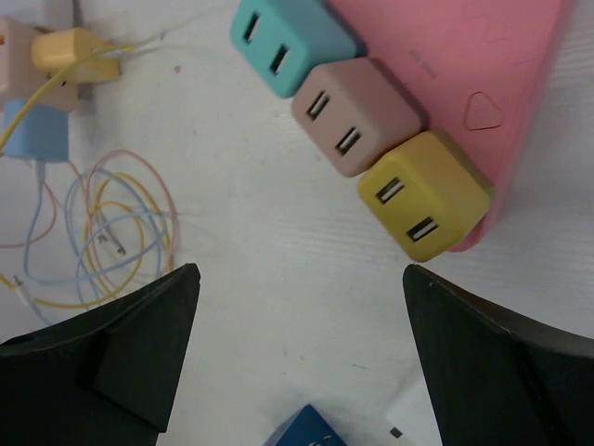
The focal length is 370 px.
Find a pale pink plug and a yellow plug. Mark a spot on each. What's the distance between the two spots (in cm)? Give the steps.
Pale pink plug: at (349, 109), depth ≈ 13.0 cm
Yellow plug: at (425, 190), depth ≈ 12.8 cm
Gap across the image ≈ 4.0 cm
Depth gap = 13.0 - 12.8 = 0.2 cm
Straight-line distance = sqrt(gap across the image^2 + depth gap^2) = sqrt(4.0^2 + 0.2^2) = 4.0 cm
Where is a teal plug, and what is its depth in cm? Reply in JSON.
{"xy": [285, 37], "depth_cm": 13.5}
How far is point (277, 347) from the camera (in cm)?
29.5
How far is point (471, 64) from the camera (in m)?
0.141
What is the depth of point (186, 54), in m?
0.262
